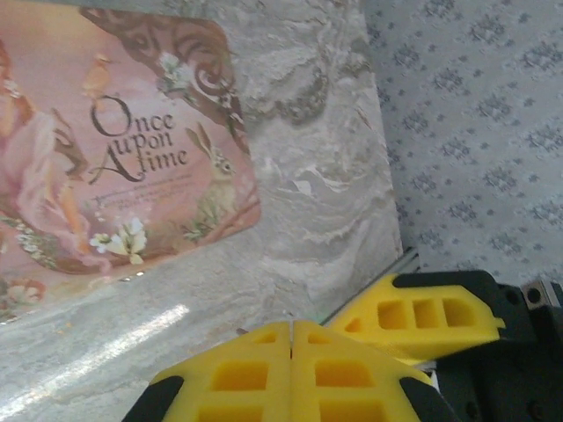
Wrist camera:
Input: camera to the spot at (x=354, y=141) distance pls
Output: 56.1 centimetres
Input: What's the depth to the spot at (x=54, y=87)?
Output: 21.0 centimetres
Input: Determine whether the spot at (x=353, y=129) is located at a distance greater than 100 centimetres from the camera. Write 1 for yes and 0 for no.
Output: 0
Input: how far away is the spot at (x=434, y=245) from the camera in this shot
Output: 68.7 centimetres
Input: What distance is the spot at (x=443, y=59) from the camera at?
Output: 56.8 centimetres
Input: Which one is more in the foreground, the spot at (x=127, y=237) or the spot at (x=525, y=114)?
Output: The spot at (x=127, y=237)
